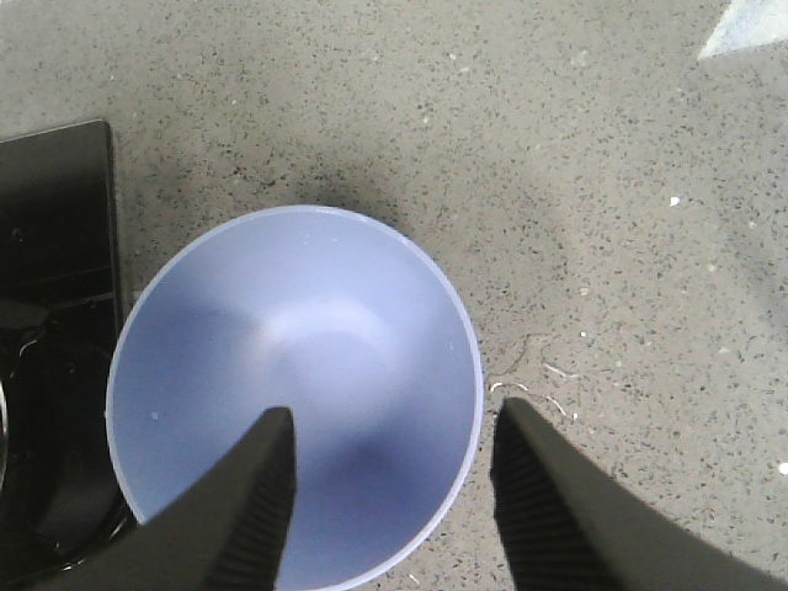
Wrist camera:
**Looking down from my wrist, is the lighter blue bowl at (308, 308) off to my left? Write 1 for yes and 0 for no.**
1

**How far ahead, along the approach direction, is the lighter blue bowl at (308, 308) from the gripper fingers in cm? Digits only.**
18.4

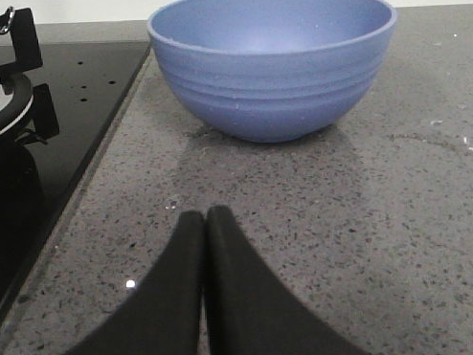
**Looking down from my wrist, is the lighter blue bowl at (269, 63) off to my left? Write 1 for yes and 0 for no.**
0

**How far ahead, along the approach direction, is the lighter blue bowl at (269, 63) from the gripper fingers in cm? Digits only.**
12.2

